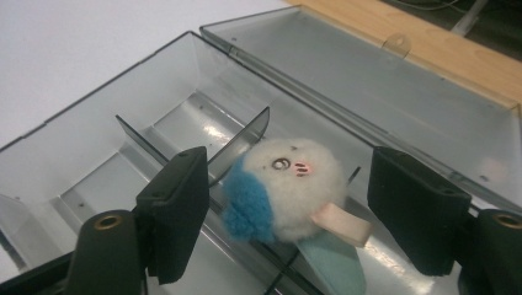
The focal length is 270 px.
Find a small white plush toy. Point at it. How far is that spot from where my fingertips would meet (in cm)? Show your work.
Where the fingertips would meet: at (281, 163), depth: about 11.2 cm
Small white plush toy: at (285, 180), depth: about 10.5 cm
Ahead = object depth - fingertip depth = 10.5 - 11.2 = -0.7 cm
Right of the fingertips: about 0.1 cm
Down from the fingertips: about 0.6 cm
Total distance = sqrt(ahead^2 + right^2 + down^2) = sqrt((-0.7)^2 + 0.1^2 + 0.6^2) = 0.9 cm
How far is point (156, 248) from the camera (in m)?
0.064
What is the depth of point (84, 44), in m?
0.218
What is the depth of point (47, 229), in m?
0.136
